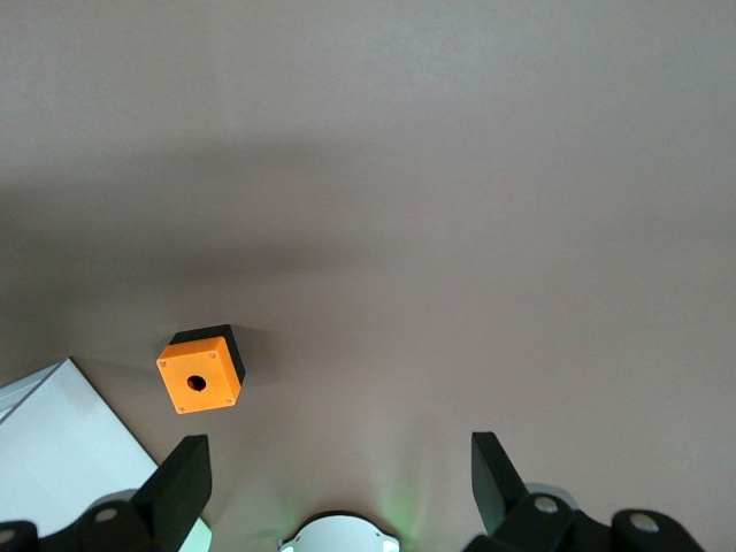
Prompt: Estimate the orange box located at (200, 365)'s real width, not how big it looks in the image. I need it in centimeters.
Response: 9.0 cm

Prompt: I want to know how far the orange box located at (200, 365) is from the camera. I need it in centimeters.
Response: 50.2 cm

